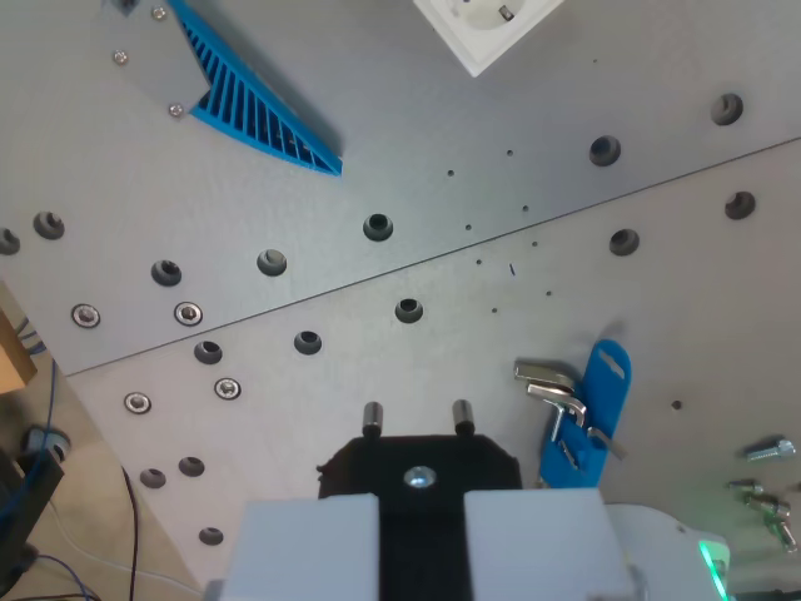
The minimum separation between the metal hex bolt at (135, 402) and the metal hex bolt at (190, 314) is 0.064 metres.
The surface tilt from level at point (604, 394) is 76 deg.
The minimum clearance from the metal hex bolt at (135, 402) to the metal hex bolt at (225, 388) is 0.044 metres.
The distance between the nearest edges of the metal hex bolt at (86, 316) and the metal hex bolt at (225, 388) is 0.083 metres.
